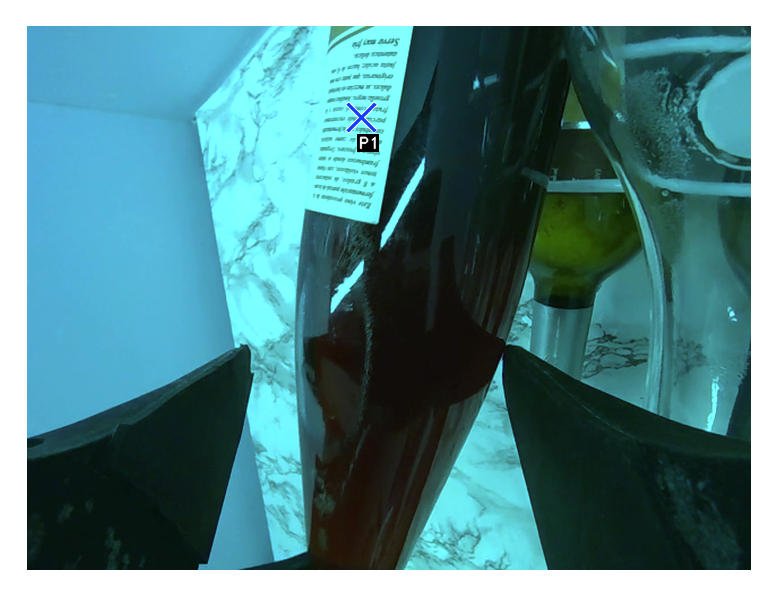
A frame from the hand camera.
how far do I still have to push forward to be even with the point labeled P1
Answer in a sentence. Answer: The point labeled P1 lies ahead of the gripper tips, along the gripper axis, by 2.7 centimetres.
